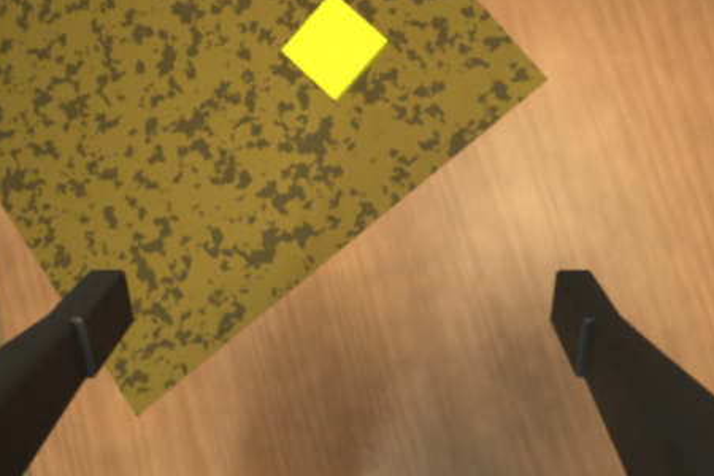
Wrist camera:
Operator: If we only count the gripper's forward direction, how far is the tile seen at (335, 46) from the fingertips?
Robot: 28.5 cm.
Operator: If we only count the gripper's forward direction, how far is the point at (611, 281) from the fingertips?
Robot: 19.3 cm.
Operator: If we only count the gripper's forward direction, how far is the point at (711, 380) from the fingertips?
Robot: 15.8 cm.
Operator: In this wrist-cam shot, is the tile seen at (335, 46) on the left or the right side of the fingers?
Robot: Left.
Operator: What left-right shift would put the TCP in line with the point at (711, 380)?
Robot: Right: 20.5 cm.
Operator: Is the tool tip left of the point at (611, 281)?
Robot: Yes.
